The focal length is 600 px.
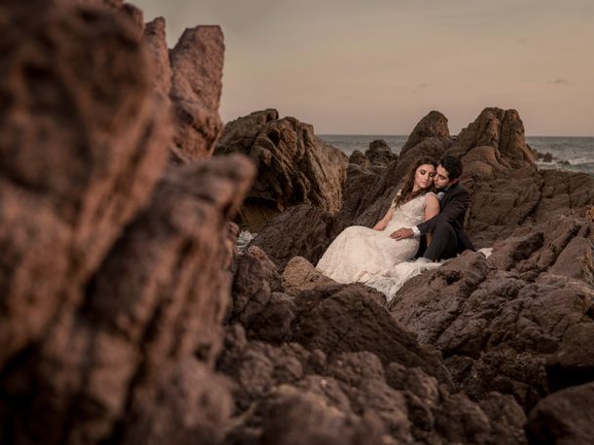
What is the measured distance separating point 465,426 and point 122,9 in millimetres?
4092

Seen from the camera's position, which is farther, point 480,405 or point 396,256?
point 396,256

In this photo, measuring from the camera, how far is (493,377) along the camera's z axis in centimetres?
665

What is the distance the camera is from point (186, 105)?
4.67m

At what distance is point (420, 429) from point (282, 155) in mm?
24810

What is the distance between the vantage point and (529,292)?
7.67 m

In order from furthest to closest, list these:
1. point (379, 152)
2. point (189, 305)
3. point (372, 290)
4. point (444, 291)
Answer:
point (379, 152), point (372, 290), point (444, 291), point (189, 305)

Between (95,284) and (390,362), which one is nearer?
(95,284)

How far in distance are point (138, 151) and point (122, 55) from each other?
0.44 m

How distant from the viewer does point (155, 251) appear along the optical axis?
2859 millimetres

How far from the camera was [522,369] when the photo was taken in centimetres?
657

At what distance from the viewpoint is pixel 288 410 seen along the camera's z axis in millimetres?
3297

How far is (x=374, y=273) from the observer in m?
12.5

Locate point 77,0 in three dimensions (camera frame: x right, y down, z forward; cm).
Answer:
(-140, -142, 386)

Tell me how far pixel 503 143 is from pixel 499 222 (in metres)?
10.0

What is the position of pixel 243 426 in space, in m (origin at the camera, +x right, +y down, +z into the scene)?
(-0.31, 1.19, 3.54)

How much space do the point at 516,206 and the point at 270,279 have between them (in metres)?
15.2

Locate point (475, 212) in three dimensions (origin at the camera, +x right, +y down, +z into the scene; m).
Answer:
(6.33, -0.36, 21.38)

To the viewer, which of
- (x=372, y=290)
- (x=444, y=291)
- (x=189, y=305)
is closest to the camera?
(x=189, y=305)

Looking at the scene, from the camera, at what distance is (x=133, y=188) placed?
9.47 ft

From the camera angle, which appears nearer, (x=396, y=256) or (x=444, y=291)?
(x=444, y=291)

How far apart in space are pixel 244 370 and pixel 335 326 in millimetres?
1843

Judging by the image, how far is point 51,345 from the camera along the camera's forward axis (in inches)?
105
